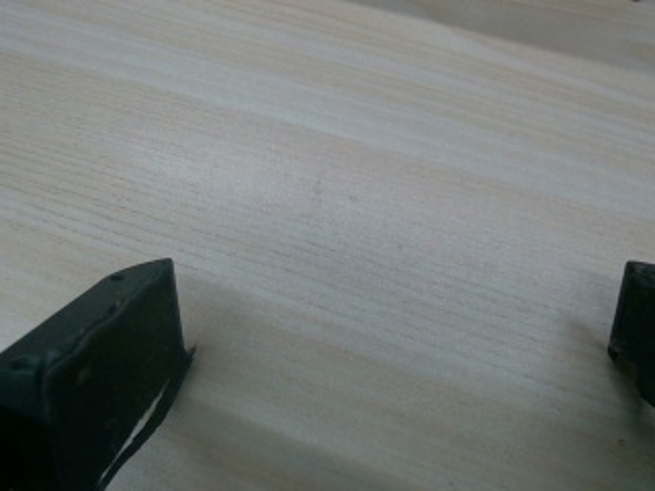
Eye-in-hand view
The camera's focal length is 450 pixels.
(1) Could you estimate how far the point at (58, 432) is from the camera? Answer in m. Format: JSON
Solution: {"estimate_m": 0.056}
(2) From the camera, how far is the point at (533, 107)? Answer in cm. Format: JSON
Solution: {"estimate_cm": 12.5}
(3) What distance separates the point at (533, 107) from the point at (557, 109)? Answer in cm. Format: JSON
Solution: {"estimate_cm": 0.7}
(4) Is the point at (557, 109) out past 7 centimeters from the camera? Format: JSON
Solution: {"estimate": true}
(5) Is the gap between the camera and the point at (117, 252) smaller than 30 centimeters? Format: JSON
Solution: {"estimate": true}
